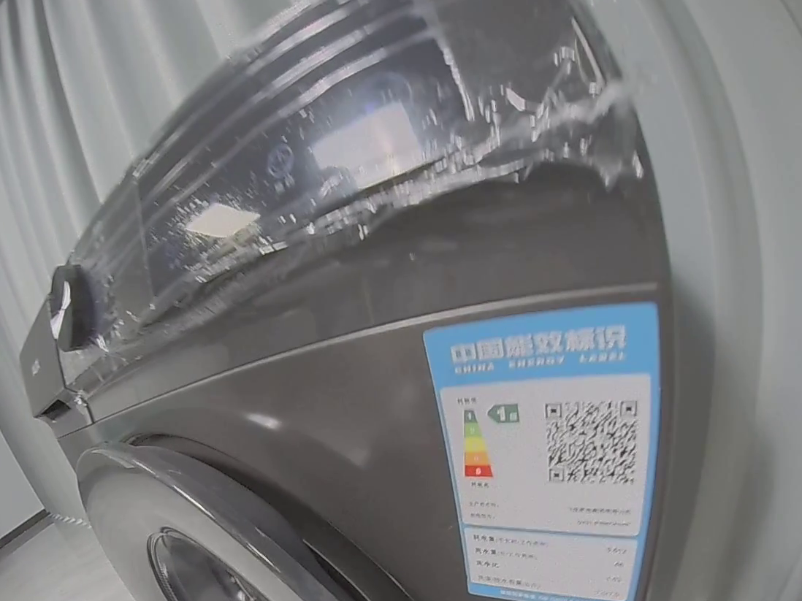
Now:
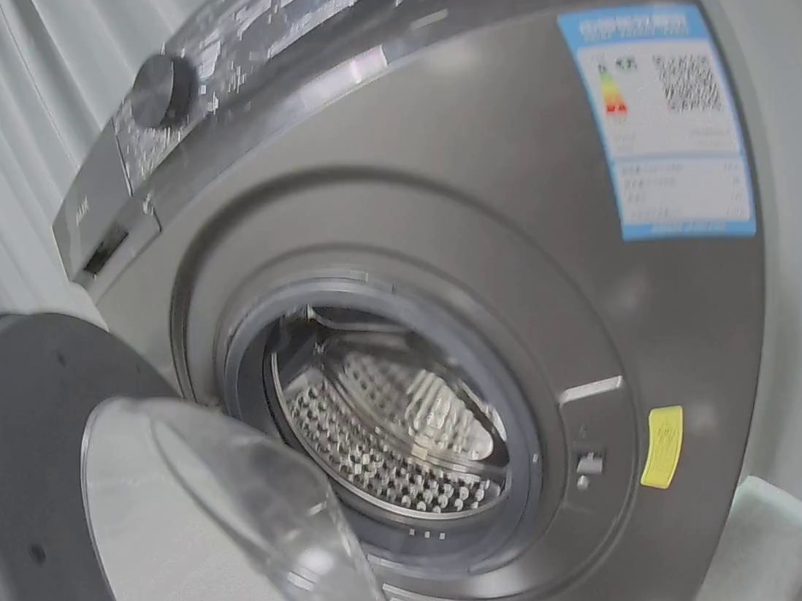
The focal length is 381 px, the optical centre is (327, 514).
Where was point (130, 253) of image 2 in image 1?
[72, 425]
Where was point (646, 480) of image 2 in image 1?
out of view
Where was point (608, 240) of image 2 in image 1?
[454, 590]
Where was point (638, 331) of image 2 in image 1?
out of view
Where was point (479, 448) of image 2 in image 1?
hidden
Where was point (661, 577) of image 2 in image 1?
out of view
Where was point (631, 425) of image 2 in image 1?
out of view
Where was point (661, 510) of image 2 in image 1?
out of view
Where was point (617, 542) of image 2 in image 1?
out of view
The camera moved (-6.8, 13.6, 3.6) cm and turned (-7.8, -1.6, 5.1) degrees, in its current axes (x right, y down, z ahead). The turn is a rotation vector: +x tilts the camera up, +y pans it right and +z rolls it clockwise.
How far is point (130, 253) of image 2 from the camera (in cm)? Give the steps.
Same point in image 1: (72, 425)
Lens distortion: too large to triangulate
Estimated depth ≈ 29.3 cm
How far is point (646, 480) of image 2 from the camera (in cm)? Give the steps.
Same point in image 1: out of view, so can't triangulate
Estimated depth ≈ 19.6 cm
